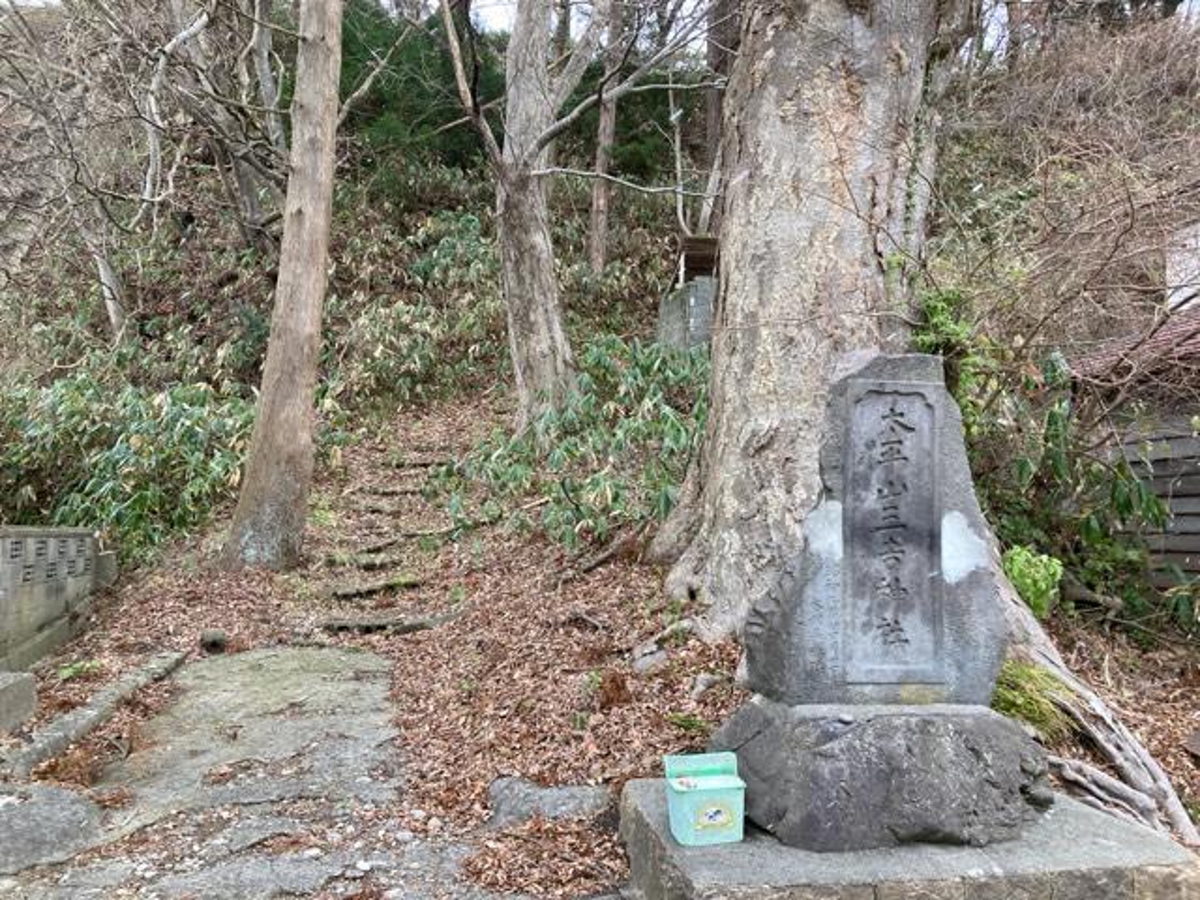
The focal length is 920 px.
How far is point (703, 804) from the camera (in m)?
3.000
